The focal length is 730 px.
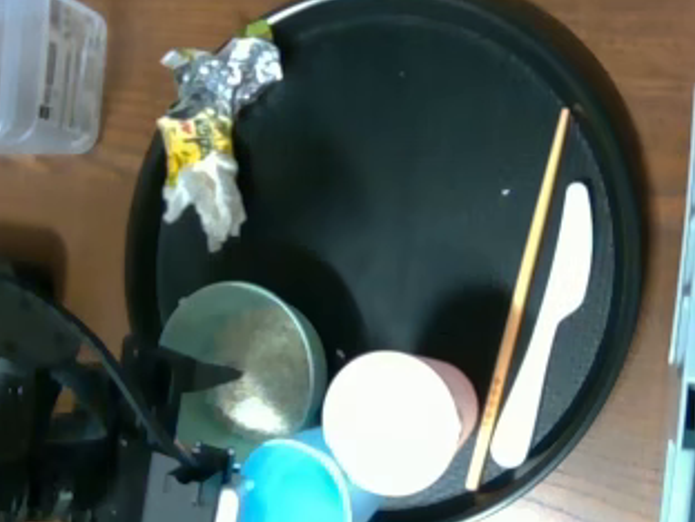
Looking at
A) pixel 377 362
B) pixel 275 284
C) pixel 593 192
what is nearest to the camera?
pixel 377 362

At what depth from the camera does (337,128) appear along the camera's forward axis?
1.643 feet

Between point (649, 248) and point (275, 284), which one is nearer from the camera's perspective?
point (649, 248)

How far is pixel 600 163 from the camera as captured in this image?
1.372 ft

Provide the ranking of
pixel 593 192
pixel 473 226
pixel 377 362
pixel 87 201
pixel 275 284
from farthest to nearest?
pixel 87 201 > pixel 275 284 > pixel 473 226 > pixel 593 192 > pixel 377 362

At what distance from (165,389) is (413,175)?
20.5cm

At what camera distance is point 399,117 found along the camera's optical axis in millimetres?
482

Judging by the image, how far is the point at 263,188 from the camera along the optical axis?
1.709 feet

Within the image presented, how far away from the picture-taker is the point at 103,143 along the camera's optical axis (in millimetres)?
588

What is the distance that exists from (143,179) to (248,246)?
0.316 feet

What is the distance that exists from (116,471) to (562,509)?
0.262 metres

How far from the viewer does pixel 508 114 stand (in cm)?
45.1

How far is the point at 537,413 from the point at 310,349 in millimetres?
151

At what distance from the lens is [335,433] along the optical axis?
39.5 cm

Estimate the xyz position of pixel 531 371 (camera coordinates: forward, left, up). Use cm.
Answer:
(43.1, -11.2, -6.7)

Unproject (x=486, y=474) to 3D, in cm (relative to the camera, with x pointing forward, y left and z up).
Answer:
(43.8, -8.7, -13.2)

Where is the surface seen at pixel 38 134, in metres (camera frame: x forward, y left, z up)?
(0.536, 0.221, 0.090)

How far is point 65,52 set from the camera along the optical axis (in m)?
0.545

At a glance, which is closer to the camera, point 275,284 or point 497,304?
point 497,304

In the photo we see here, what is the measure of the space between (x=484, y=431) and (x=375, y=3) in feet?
0.942

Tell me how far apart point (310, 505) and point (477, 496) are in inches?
4.16

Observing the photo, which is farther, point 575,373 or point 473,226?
point 473,226

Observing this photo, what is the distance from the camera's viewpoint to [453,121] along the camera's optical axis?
18.36 inches
